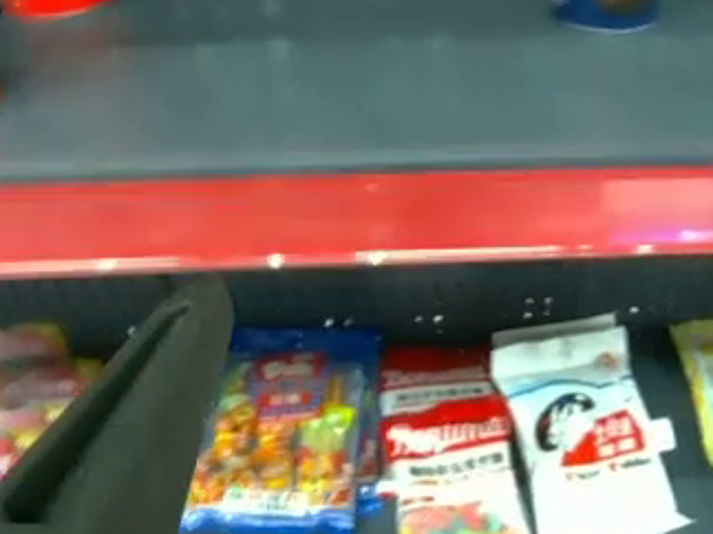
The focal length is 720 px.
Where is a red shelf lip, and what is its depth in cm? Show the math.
Pixel: (36, 228)
Edges: (496, 170), (499, 258)
Size in the image = √((499 − 496)² + (258 − 170)²) = 88 px
Physical size ≈ 4.0 cm
Distance from the camera = focal length × physical size ÷ size in the image = 720 × 4.0 ÷ 88 = 32.7 cm
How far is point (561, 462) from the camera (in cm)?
65.9
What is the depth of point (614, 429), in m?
0.679
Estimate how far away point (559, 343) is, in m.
0.725
